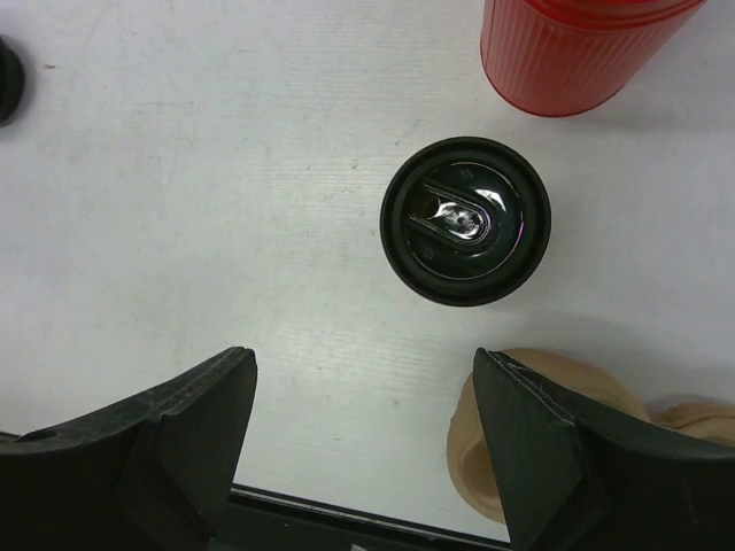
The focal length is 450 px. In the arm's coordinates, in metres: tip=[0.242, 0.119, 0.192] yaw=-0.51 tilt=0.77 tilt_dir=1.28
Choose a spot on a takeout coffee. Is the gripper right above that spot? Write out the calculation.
Takeout coffee: pixel (465, 220)
Where the gripper would land: (415, 268)
Offset right in the image ≈ 0.035 m
Offset up in the image ≈ 0.036 m
Image right, in the arm's axes = (cos(yaw), sin(yaw)) = (cos(-0.51), sin(-0.51)) = (0.873, -0.488)
Image up, in the arm's axes = (-sin(yaw), cos(yaw)) = (0.488, 0.873)
Move = offset right × image right + offset up × image up = 0.035 × (0.873, -0.488) + 0.036 × (0.488, 0.873) = (0.048, 0.014) m
Goal = tip + move = (0.242, 0.119) + (0.048, 0.014) = (0.290, 0.133) m
Distance to move = √(0.048² + 0.014²) = 0.050 m
Lined up (within 0.02 m)? 0.050 ≥ 0.02, so no
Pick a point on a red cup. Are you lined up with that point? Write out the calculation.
Red cup: pixel (574, 52)
Where the gripper would land: (415, 268)
Offset right in the image ≈ 0.082 m
Offset up in the image ≈ 0.115 m
Image right, in the arm's axes = (cos(yaw), sin(yaw)) = (cos(-0.51), sin(-0.51)) = (0.873, -0.488)
Image up, in the arm's axes = (-sin(yaw), cos(yaw)) = (0.488, 0.873)
Move = offset right × image right + offset up × image up = 0.082 × (0.873, -0.488) + 0.115 × (0.488, 0.873) = (0.128, 0.060) m
Goal = tip + move = (0.242, 0.119) + (0.128, 0.060) = (0.370, 0.179) m
Distance to move = √(0.128² + 0.060²) = 0.141 m
Lined up (within 0.02 m)? 0.141 ≥ 0.02, so no
